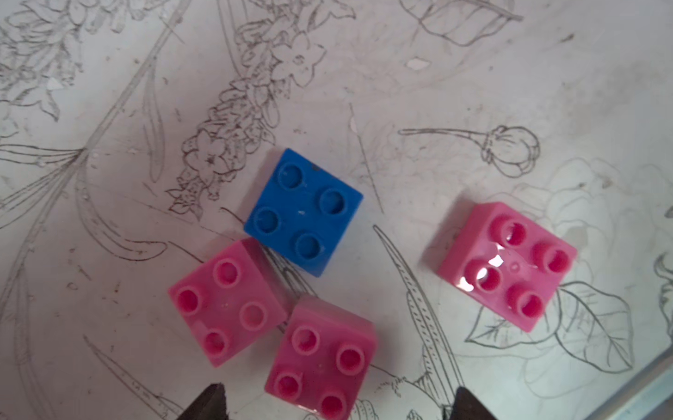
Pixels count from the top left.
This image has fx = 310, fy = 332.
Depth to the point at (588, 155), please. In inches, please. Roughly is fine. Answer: 5
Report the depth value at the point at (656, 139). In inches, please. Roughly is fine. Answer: 5
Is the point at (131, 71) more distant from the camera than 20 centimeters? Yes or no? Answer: no
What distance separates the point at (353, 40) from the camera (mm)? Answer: 128
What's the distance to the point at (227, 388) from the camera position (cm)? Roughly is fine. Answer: 13
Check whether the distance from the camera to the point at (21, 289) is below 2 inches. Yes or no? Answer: no
